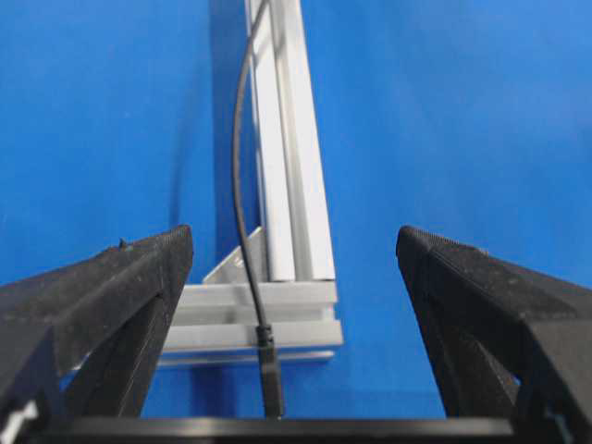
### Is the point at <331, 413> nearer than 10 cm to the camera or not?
Nope.

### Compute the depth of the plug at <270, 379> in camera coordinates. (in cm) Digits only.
22.8

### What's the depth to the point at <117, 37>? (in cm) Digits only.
34.4

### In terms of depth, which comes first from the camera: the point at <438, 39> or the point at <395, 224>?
point at <395, 224>

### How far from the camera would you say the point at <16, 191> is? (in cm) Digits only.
28.7

